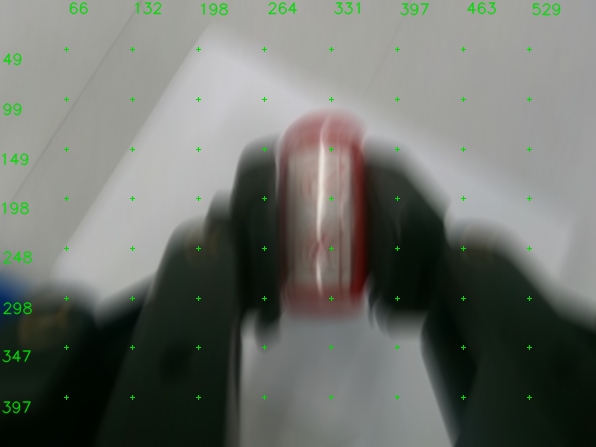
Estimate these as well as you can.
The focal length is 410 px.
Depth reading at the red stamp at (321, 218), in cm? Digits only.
10.2

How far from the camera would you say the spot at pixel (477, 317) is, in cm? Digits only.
6.5

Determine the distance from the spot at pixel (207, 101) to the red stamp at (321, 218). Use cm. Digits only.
7.2

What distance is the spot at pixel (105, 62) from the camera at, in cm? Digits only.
14.6

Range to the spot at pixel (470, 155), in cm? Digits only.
15.0

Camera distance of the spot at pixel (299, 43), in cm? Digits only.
15.3

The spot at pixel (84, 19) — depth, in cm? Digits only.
14.9

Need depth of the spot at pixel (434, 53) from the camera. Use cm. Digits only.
15.7

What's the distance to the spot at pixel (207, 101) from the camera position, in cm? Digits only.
14.5

